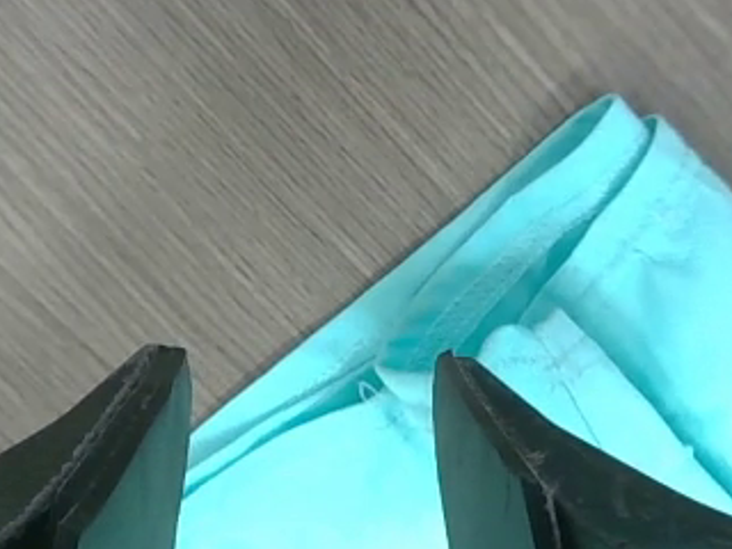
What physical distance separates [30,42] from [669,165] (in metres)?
0.159

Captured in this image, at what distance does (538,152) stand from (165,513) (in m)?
0.138

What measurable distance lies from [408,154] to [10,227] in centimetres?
10.4

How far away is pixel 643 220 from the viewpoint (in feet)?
0.714

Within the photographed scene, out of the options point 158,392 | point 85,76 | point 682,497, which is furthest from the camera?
point 85,76

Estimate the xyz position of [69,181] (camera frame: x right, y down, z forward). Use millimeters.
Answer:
(-76, -24, 226)

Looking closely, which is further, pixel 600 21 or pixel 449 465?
pixel 600 21

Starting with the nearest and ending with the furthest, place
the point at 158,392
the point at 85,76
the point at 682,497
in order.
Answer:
the point at 682,497 < the point at 158,392 < the point at 85,76

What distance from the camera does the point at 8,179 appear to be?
22.5 cm

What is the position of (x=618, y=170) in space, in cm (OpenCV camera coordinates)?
(5.9, -2.4, 21.4)

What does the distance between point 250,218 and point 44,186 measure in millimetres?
53

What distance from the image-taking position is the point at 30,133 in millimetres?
223

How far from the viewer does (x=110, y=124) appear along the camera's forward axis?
224 millimetres

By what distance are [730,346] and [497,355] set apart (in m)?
0.063

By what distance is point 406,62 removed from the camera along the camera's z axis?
0.224 m

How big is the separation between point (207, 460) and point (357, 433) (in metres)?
0.041

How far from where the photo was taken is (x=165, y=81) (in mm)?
223

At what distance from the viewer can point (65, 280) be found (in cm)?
23.0

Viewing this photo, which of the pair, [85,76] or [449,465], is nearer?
[449,465]

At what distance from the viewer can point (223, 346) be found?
23.4 centimetres

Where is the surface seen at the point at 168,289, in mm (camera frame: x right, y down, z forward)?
(-51, 4, 231)

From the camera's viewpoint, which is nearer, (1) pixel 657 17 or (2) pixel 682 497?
(2) pixel 682 497

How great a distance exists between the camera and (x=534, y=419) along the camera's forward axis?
0.363 feet
